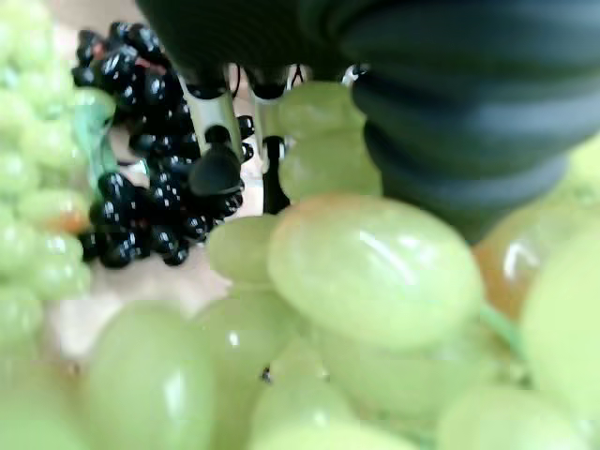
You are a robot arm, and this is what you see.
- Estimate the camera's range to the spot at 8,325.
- Around 103 millimetres.
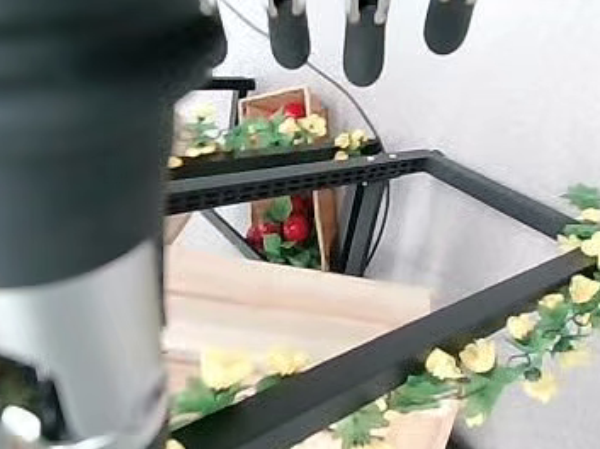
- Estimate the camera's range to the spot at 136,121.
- Around 57 millimetres.
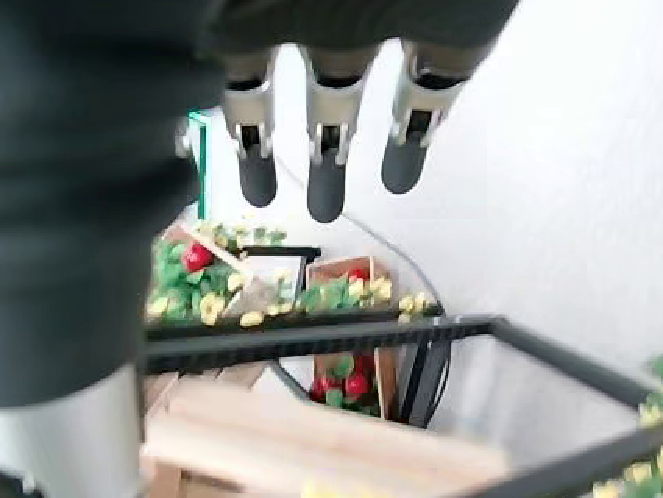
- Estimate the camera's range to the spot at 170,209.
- Around 62 millimetres.
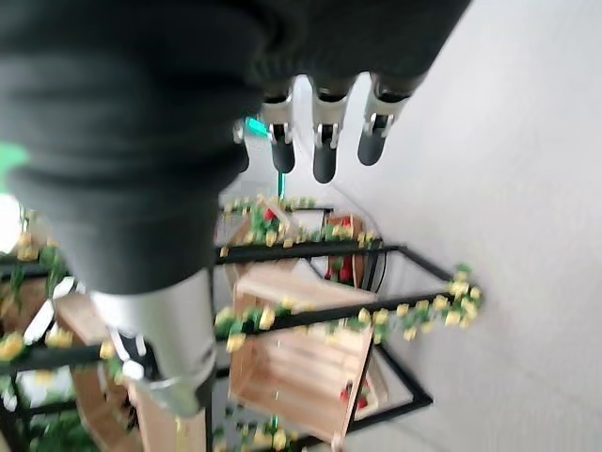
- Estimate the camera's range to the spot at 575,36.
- Around 561 millimetres.
